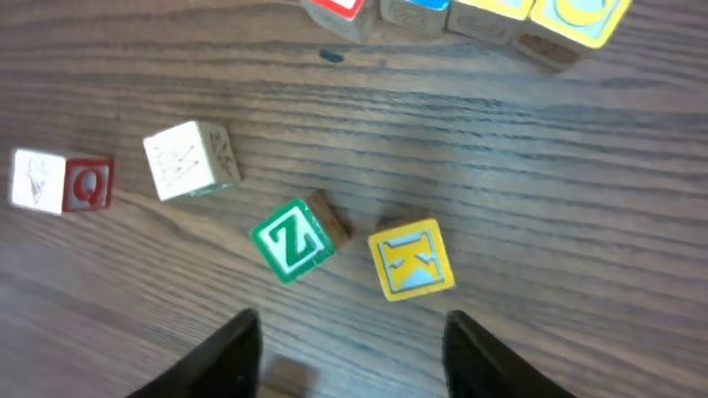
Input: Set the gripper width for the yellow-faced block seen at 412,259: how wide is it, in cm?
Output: approx. 2.9 cm
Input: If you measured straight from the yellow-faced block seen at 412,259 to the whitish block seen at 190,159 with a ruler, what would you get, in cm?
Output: approx. 10.9 cm
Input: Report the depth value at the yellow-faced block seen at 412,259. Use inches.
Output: approx. 5.8 in
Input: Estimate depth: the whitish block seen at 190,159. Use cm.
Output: approx. 16.4 cm
